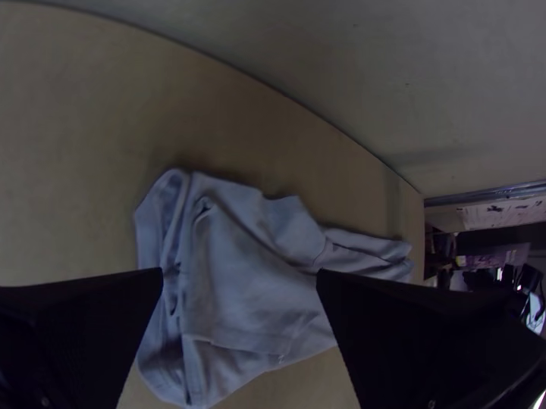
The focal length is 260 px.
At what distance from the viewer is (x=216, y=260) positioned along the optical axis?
0.235 meters

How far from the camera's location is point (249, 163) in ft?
0.965

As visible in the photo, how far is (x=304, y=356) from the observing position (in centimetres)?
31.4

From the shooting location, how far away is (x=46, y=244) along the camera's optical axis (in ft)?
0.464

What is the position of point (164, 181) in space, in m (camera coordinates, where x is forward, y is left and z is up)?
(0.205, 0.090, 0.020)

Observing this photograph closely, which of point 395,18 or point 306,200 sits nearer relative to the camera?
point 395,18

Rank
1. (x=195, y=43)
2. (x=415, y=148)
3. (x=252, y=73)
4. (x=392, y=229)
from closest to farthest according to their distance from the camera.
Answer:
(x=195, y=43) → (x=252, y=73) → (x=415, y=148) → (x=392, y=229)

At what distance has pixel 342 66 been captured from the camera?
0.306m

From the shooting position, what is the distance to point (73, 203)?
0.161m

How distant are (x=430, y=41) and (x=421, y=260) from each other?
747mm

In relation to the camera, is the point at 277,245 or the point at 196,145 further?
the point at 277,245

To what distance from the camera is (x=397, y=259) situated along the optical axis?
0.577m

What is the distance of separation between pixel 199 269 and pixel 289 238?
0.116 metres

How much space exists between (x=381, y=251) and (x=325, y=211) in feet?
0.696

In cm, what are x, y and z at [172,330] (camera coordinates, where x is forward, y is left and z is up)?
(19.7, 8.5, -11.1)

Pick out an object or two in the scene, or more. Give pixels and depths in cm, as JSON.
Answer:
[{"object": "shirt", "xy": [248, 288], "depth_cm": 25.4}]

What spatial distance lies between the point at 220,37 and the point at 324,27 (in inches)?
4.77

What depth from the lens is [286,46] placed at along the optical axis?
27.8 cm
